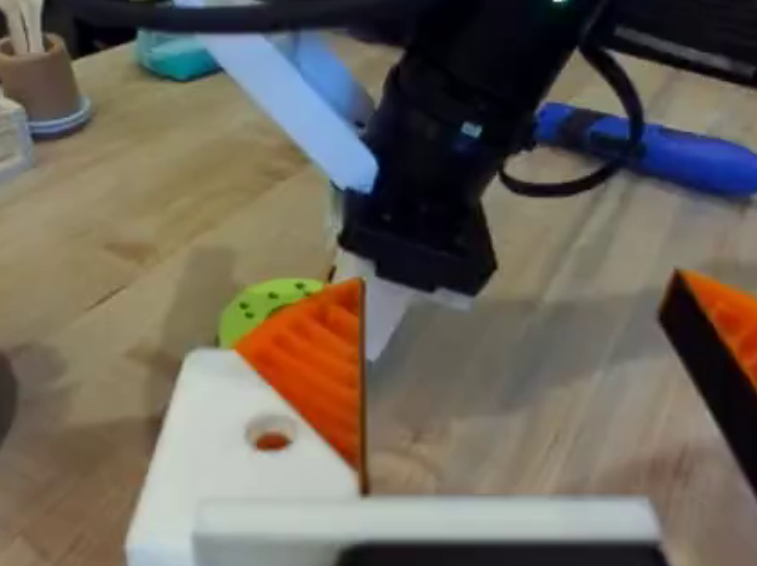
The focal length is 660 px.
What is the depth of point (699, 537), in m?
0.318
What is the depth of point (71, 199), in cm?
49.5
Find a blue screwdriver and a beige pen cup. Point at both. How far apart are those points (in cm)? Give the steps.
Blue screwdriver: at (707, 163), depth ≈ 57.0 cm
Beige pen cup: at (38, 82), depth ≈ 53.8 cm
Difference across the image ≈ 56.6 cm
Depth difference = 57.0 − 53.8 = 3.2 cm
Distance = √(difference across the image² + depth difference²) = √(56.6² + 3.2²) = 56.7 cm
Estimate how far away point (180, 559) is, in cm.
9.7
